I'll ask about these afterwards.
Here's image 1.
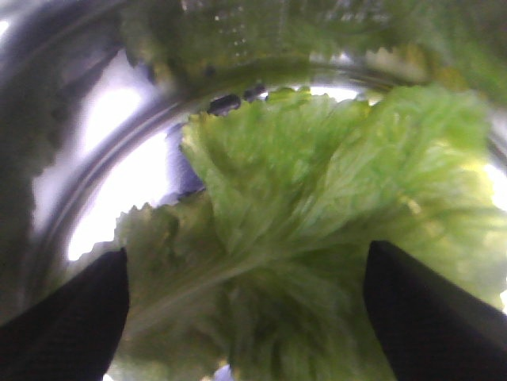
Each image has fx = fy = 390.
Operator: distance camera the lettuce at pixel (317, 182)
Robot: 5.0 inches
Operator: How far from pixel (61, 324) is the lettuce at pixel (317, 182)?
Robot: 3.2 inches
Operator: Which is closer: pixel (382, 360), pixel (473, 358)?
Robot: Pixel (473, 358)
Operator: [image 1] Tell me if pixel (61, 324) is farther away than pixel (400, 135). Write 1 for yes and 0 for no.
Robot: 0
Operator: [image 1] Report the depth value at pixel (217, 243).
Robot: 5.2 inches
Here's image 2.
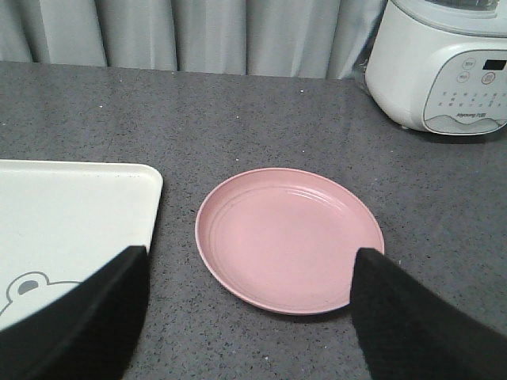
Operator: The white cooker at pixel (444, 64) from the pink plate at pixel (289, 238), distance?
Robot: 12.4 inches
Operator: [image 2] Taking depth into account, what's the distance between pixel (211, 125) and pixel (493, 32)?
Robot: 15.7 inches
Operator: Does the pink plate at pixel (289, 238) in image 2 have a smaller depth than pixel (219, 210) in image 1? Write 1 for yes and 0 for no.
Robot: 0
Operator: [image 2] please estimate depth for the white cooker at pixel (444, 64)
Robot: 20.5 inches
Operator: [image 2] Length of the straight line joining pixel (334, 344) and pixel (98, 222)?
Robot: 10.7 inches
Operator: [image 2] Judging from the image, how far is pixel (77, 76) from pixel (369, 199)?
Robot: 21.0 inches
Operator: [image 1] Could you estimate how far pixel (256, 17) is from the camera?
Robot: 4.8 inches
